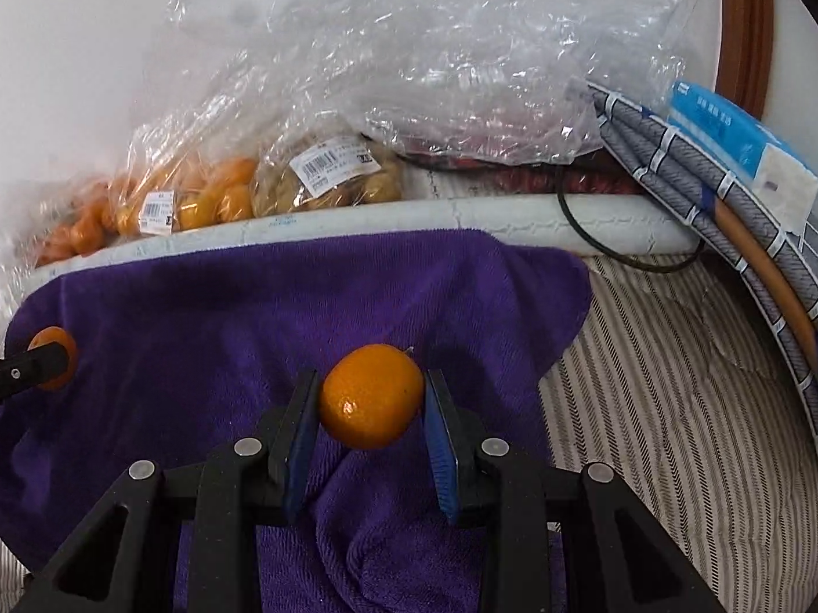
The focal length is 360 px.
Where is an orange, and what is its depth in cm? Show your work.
Pixel: (372, 395)
Edge pixels: (332, 370), (409, 422)
Size in pixels = sqrt((409 - 332)**2 + (422 - 370)**2) = 93 px
True size ~ 2.9 cm
Depth = focal length * true size / size in pixels = 360 * 2.9 / 93 = 11.2 cm
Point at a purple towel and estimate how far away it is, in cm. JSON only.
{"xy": [188, 345], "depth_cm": 18.6}
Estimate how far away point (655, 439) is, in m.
0.114
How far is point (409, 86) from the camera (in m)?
0.224
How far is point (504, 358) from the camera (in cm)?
12.3
